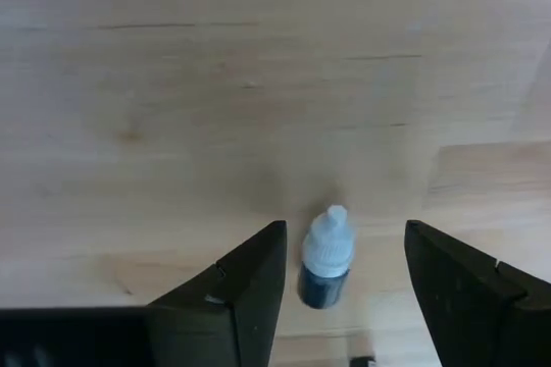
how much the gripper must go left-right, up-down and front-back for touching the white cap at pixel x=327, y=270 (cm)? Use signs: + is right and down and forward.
-0.9, +1.3, +0.0

